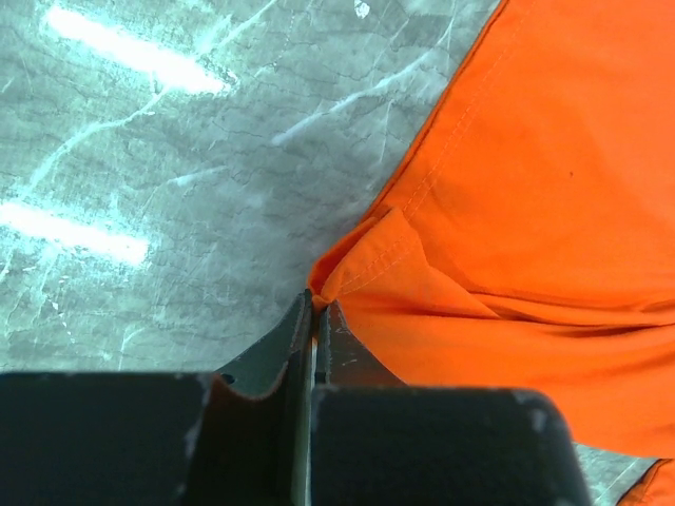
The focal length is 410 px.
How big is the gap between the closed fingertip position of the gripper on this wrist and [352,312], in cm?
5.9

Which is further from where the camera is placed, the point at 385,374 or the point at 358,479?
the point at 385,374

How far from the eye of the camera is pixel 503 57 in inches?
7.62

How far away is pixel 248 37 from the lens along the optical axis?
0.534 ft

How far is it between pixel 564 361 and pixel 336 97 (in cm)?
20.7

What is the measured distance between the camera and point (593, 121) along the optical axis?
21.5 cm

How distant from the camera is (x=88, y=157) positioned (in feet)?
0.525

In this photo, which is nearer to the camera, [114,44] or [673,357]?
[114,44]

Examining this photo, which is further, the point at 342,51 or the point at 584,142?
the point at 584,142

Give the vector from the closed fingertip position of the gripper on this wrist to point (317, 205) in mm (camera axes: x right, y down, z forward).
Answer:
(-2, -41, 42)

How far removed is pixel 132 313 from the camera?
18.2cm

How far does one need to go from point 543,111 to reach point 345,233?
4.64 inches

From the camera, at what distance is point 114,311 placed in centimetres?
18.0

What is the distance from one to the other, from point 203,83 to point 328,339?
12.0cm

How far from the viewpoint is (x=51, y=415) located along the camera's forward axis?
1.25 inches

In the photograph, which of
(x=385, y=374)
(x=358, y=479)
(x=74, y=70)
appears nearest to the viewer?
(x=358, y=479)

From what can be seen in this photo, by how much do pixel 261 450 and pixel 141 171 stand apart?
0.145 metres

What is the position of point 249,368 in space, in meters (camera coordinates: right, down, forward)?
(-0.017, 0.022, 0.082)

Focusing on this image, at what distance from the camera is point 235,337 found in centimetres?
19.9

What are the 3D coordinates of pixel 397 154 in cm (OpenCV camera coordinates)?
(2.9, -4.8, 19.4)

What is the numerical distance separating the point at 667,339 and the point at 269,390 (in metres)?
0.304

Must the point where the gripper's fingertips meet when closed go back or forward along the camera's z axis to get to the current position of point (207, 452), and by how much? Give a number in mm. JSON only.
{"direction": "back", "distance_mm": 112}

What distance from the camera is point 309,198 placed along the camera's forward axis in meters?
0.189

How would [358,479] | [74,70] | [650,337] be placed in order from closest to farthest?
[358,479], [74,70], [650,337]

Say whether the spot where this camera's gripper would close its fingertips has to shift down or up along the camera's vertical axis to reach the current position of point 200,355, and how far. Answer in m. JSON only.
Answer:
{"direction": "down", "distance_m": 0.030}

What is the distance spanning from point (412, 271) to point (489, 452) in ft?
0.577

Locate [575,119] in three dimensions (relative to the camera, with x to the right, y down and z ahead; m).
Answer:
(0.124, -0.070, 0.211)
